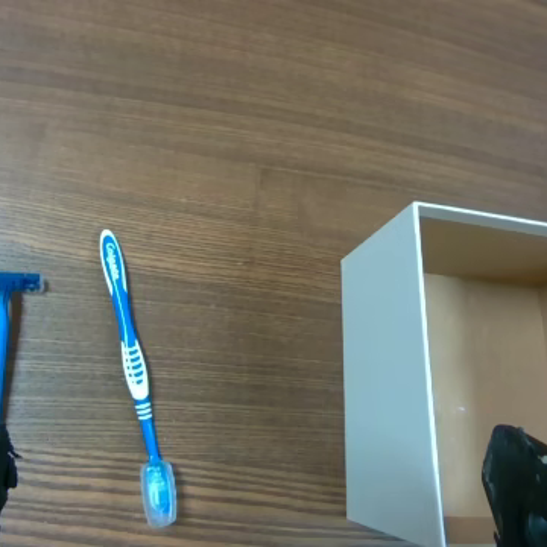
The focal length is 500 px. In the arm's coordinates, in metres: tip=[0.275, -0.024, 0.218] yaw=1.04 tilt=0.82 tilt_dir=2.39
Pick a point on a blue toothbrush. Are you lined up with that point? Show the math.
Blue toothbrush: at (155, 470)
Where the gripper would land, going straight down: (160, 448)
Error right in the image ≈ -0.002 m
Error up in the image ≈ -0.012 m
Image right, in the arm's axes = (cos(yaw), sin(yaw)) = (cos(1.04), sin(1.04)) = (0.506, 0.862)
Image up, in the arm's axes = (-sin(yaw), cos(yaw)) = (-0.862, 0.506)
Move = error right × image right + error up × image up = -0.002 × (0.506, 0.862) + (-0.012) × (-0.862, 0.506) = (0.009, -0.008) m
Goal = tip + move = (0.275, -0.024) + (0.009, -0.008) = (0.284, -0.032) m
Length of the move = √(0.009² + (-0.008)²) = 0.012 m
Lined up (within 0.02 m)? 0.012 < 0.02, so yes
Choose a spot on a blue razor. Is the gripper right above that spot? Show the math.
Blue razor: at (0, 281)
Where the gripper would land, going straight down: (160, 448)
Error right in the image ≈ -0.105 m
Error up in the image ≈ 0.096 m
Image right, in the arm's axes = (cos(yaw), sin(yaw)) = (cos(1.04), sin(1.04)) = (0.506, 0.862)
Image up, in the arm's axes = (-sin(yaw), cos(yaw)) = (-0.862, 0.506)
Move = error right × image right + error up × image up = -0.105 × (0.506, 0.862) + 0.096 × (-0.862, 0.506) = (-0.136, -0.042) m
Goal = tip + move = (0.275, -0.024) + (-0.136, -0.042) = (0.139, -0.066) m
Length of the move = √((-0.136)² + (-0.042)²) = 0.142 m
Lined up (within 0.02 m)? 0.142 ≥ 0.02, so no
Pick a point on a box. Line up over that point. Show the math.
Box: at (511, 328)
Where the gripper would land, going straight down: (160, 448)
Error right in the image ≈ 0.277 m
Error up in the image ≈ 0.095 m
Image right, in the arm's axes = (cos(yaw), sin(yaw)) = (cos(1.04), sin(1.04)) = (0.506, 0.862)
Image up, in the arm's axes = (-sin(yaw), cos(yaw)) = (-0.862, 0.506)
Move = error right × image right + error up × image up = 0.277 × (0.506, 0.862) + 0.095 × (-0.862, 0.506) = (0.058, 0.287) m
Goal = tip + move = (0.275, -0.024) + (0.058, 0.287) = (0.333, 0.263) m
Length of the move = √(0.058² + 0.287²) = 0.293 m
Lined up before moving (within 0.02 m)? 0.293 ≥ 0.02, so no
